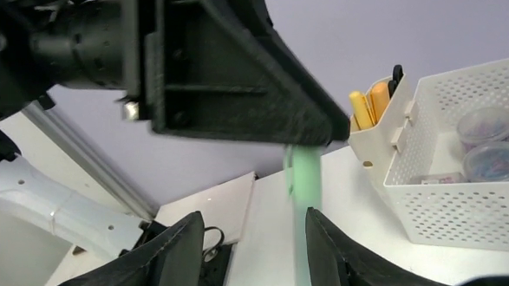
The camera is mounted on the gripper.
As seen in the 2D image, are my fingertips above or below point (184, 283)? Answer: Above
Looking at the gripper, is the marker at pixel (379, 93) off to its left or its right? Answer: Right
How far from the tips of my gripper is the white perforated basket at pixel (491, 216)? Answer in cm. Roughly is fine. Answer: About 27 centimeters
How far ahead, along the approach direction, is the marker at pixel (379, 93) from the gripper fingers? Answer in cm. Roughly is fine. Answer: About 22 centimeters
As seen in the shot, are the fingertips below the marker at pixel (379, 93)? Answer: Yes
